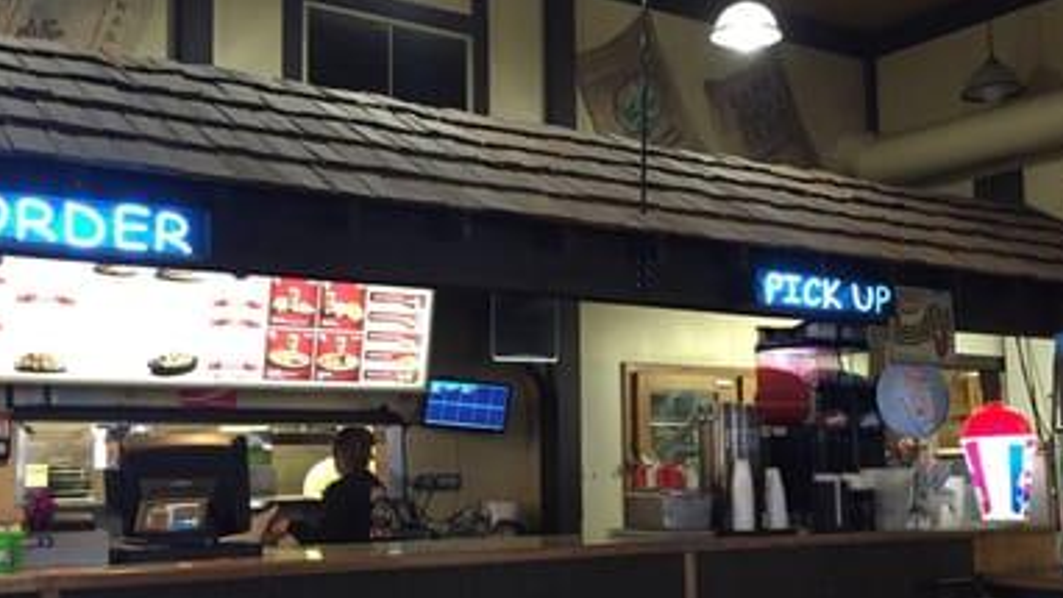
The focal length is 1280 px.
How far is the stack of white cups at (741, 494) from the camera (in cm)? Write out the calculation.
Edges: (742, 457), (743, 532)
True size ≈ 31.7 cm
Size in the image = sqrt((743 - 742)^2 + (532 - 457)^2) = 75 px
Distance = focal length * true size / size in the image = 1280 * 31.7 / 75 = 541.0 cm
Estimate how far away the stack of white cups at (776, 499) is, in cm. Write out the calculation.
Edges: (774, 467), (777, 532)
True size ≈ 27.8 cm
Size in the image = sqrt((777 - 774)^2 + (532 - 467)^2) = 65 px
Distance = focal length * true size / size in the image = 1280 * 27.8 / 65 = 547.4 cm
